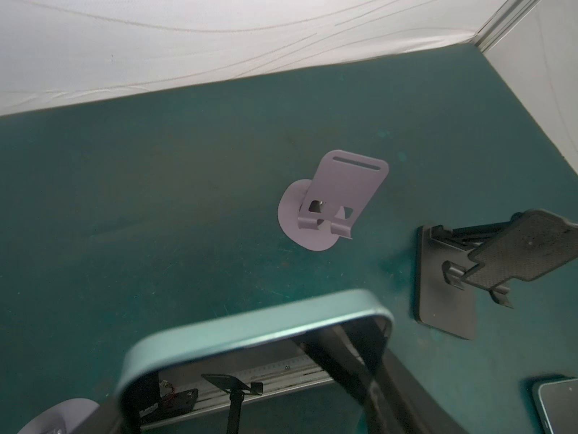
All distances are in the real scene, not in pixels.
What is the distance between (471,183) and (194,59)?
430mm

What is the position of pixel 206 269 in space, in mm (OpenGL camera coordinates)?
(-91, -52, -258)

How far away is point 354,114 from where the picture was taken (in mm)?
382

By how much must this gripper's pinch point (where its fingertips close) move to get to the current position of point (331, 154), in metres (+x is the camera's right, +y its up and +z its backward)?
(0.045, 0.095, -0.106)

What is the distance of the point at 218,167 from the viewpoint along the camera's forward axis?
11.75 inches

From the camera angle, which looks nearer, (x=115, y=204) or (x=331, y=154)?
(x=331, y=154)

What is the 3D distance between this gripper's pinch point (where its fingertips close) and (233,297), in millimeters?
172

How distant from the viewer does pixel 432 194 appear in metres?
0.367

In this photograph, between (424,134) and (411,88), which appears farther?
(411,88)

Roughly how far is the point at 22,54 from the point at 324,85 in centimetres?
37.3

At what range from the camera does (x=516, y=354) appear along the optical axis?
0.320 m

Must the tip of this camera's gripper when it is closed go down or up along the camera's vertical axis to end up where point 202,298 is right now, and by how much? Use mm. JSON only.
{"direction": "down", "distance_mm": 31}

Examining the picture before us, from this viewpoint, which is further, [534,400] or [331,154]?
[534,400]

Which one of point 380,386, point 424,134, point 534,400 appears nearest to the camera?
point 380,386

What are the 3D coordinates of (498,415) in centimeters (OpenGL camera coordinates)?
(21.9, -19.5, -29.3)

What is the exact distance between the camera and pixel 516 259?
0.251 meters

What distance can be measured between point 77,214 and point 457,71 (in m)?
0.630

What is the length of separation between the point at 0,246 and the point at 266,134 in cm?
31.1

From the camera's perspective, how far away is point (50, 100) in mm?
268

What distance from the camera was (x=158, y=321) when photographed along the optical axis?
0.760 ft

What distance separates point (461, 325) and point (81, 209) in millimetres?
443

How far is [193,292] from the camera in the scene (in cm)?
24.8

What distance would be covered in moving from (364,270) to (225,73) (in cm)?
31.9

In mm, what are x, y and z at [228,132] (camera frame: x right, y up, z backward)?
(-82, 106, -317)

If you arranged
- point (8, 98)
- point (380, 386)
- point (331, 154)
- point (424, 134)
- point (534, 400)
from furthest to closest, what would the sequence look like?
point (424, 134) → point (534, 400) → point (8, 98) → point (331, 154) → point (380, 386)

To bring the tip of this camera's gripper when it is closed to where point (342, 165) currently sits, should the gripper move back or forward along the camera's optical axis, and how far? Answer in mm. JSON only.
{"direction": "forward", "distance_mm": 113}

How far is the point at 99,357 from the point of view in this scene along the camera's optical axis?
211mm
